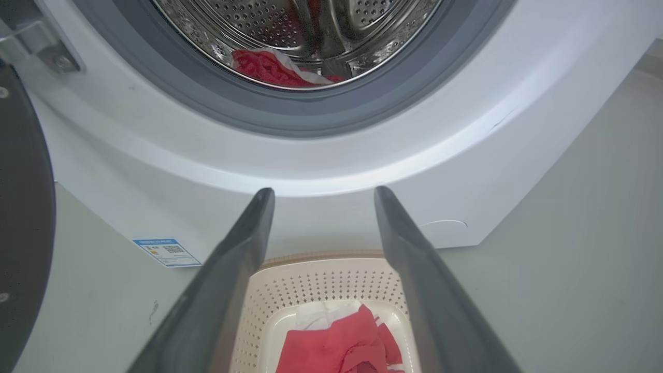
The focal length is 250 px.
<question>Compute the depth of the spot at pixel (90,311) in camera coordinates. Give it in meters.</question>
<answer>It's roughly 0.458 metres from the lens.</answer>
<question>How far would I have to move to get from the spot at pixel (90,311) to the spot at pixel (372,270) in a straight line (meters)?</question>
<answer>Somewhere around 0.535 metres.</answer>
<question>Measure the straight-line distance from the spot at pixel (371,30) to the spot at pixel (538,36). Give it in meters.</question>
<answer>Best guess: 0.418 metres.</answer>
<question>Need depth of the spot at pixel (372,270) from the camera. Give it in meters.</question>
<answer>The camera is 0.377 metres from the spot at pixel (372,270).</answer>
